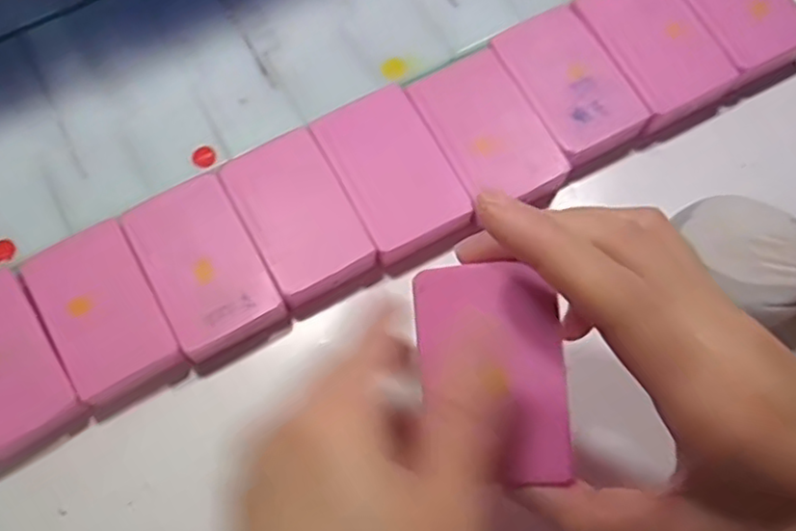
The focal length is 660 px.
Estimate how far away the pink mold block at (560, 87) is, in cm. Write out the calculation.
Edge pixels: (530, 19), (616, 149)
Real span ≈ 7.0 cm
Span in the image = √((616 − 530)² + (149 − 19)²) = 156 px
Distance = focal length × real span ÷ span in the image = 660 × 7.0 ÷ 156 = 29.6 cm
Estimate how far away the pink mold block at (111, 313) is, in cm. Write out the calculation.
Edge pixels: (63, 240), (138, 390)
Real span ≈ 6.9 cm
Span in the image = √((138 − 63)² + (390 − 240)²) = 168 px
Distance = focal length × real span ÷ span in the image = 660 × 6.9 ÷ 168 = 27.1 cm
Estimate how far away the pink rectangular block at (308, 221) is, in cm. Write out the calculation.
Edge pixels: (259, 146), (335, 290)
Real span ≈ 7.0 cm
Span in the image = √((335 − 259)² + (290 − 146)²) = 163 px
Distance = focal length × real span ÷ span in the image = 660 × 7.0 ÷ 163 = 28.3 cm
